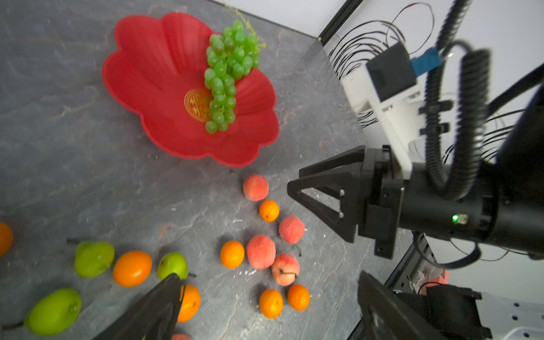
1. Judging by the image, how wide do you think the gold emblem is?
Best guess: 3.9 centimetres.
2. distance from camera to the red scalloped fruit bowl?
Maybe 29.1 centimetres.
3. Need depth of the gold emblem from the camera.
Depth: 32.7 centimetres.
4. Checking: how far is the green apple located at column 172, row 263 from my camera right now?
21.0 centimetres, roughly.
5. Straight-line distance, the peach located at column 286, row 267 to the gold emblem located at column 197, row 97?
Straight line: 29.4 centimetres.
